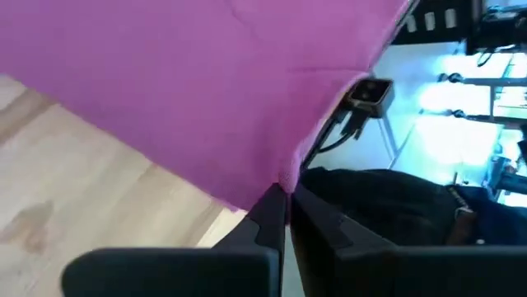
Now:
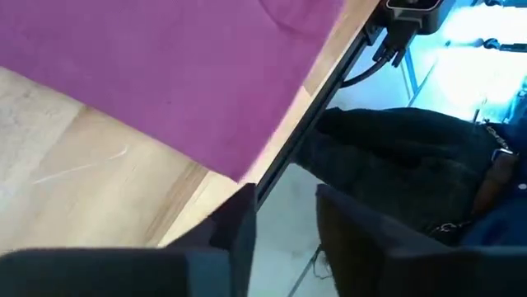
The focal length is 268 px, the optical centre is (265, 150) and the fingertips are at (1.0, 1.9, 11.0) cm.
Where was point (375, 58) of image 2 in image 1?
[342, 133]
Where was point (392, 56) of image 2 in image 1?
[354, 132]
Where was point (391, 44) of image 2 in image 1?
[353, 123]
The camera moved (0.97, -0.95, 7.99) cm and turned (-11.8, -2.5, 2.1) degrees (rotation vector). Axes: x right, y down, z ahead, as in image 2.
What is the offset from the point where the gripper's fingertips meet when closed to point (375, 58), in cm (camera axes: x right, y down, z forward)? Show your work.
Match in image 1: (342, 133)
Lens distortion: small
With the camera's turn undone = (342, 133) rotated by (11.8, 2.5, -2.1) degrees = (356, 72)
Disparity in x = 356 - 375 = -19 px
Pixels from centre = 356 - 265 = 91 px
Depth = (focal length * move right - pixels from centre * move ahead) / disparity = (268 * 0.97 - 91 * 7.99) / (-19) = (259.96 - 727.09) / (-19) = -467.13 / (-19) = 24.6 cm
Right of the camera = (x - centre x) * depth / focal length = (375 - 265) * 24.6 / 268 = 10.1 cm
Down from the camera = (y - centre y) * depth / focal length = (58 - 150) * 24.6 / 268 = -8.4 cm
From the fingertips = (right, down, depth) - fingertips = (10.1, -8.4, 24.6) - (1.0, 1.9, 11.0) = (9.1, -10.3, 13.6) cm
Would the fingertips close on that exact spot? no
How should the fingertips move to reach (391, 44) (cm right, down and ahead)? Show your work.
Match in image 1: (353, 123)
Lens distortion: small
With the camera's turn undone = (353, 123) rotated by (11.8, 2.5, -2.1) degrees = (368, 61)
Disparity in x = 368 - 391 = -23 px
Pixels from centre = 368 - 265 = 103 px
Depth = (focal length * move right - pixels from centre * move ahead) / disparity = (268 * 0.97 - 103 * 7.99) / (-23) = (259.96 - 822.97) / (-23) = -563.01 / (-23) = 24.5 cm
Right of the camera = (x - centre x) * depth / focal length = (391 - 265) * 24.5 / 268 = 11.5 cm
Down from the camera = (y - centre y) * depth / focal length = (44 - 150) * 24.5 / 268 = -9.7 cm
From the fingertips = (right, down, depth) - fingertips = (11.5, -9.7, 24.5) - (1.0, 1.9, 11.0) = (10.5, -11.6, 13.5) cm
Would the fingertips close on that exact spot? no
